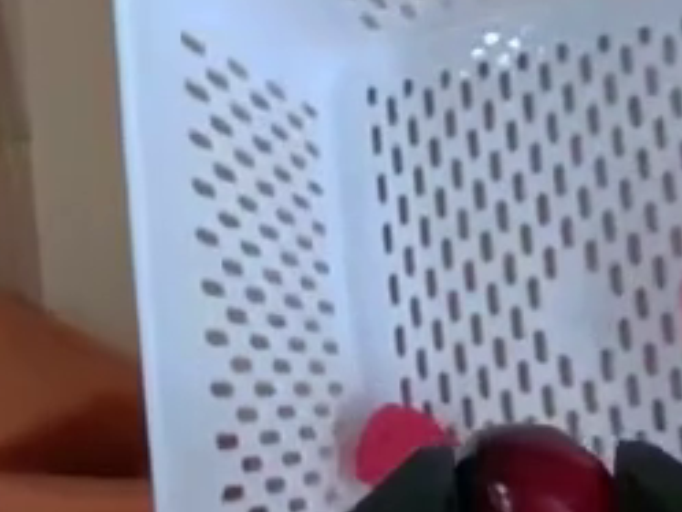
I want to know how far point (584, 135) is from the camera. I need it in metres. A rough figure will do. The camera is 0.23 metres from point (584, 135).
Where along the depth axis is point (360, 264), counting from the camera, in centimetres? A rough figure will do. The depth is 25 centimetres.
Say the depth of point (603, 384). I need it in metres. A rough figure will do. It's roughly 0.22 metres from the lens.
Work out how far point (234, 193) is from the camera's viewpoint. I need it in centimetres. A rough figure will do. 21 centimetres from the camera.
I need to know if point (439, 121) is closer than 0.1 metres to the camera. No.
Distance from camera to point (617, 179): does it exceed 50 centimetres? No.
